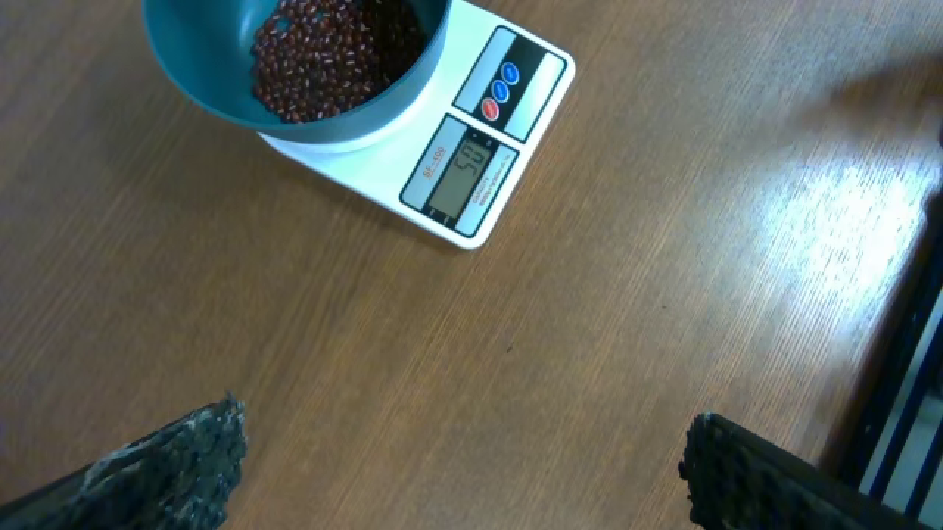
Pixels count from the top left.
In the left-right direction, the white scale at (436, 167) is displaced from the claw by 23 millimetres left.
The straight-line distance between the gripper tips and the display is 247 millimetres.
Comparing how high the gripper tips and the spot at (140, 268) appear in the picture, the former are lower.
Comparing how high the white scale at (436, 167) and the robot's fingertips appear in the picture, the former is higher.
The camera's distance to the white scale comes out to 315 millimetres.
